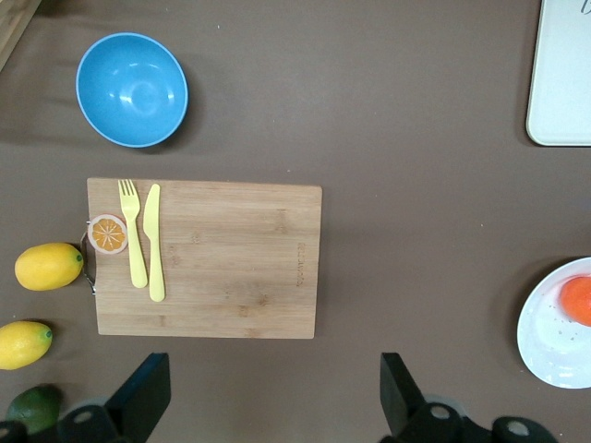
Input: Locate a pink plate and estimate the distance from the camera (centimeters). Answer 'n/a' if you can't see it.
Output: n/a
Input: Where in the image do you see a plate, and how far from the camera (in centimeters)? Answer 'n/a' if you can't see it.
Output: (555, 341), 59 cm
